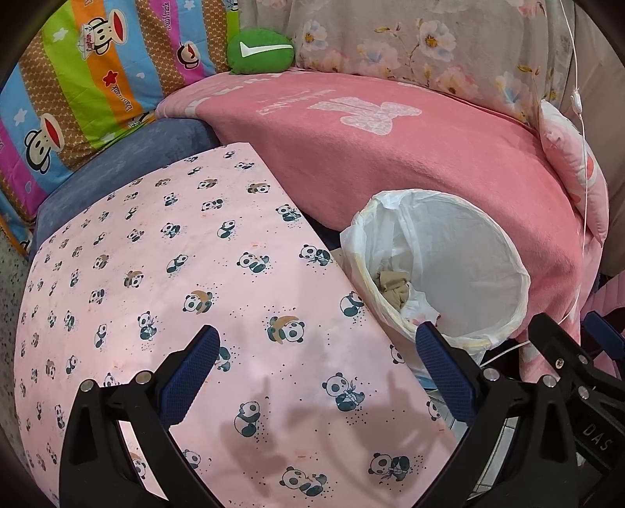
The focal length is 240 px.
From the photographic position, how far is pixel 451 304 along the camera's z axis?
39.3 cm

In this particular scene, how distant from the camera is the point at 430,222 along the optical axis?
0.357 m

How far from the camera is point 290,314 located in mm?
222

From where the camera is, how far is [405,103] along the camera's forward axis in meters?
0.545

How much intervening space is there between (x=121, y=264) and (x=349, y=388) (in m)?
0.330

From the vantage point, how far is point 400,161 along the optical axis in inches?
14.27

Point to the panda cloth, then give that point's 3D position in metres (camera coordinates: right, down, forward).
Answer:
[164,274], at (-0.186, 0.021, 0.249)

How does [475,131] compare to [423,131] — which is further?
[475,131]

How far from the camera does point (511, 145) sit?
42.1cm

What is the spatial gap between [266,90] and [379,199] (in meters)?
0.609

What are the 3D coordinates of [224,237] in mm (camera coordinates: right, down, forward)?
(-118, -24, 285)

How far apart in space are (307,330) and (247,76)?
1097mm

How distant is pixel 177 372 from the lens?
7.0cm

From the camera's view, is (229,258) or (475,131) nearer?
(229,258)

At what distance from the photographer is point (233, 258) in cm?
26.4

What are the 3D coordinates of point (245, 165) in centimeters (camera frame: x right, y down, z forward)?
(-13.0, -16.3, 39.6)

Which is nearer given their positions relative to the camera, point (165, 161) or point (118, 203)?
point (118, 203)

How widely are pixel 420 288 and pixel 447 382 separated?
1.349ft
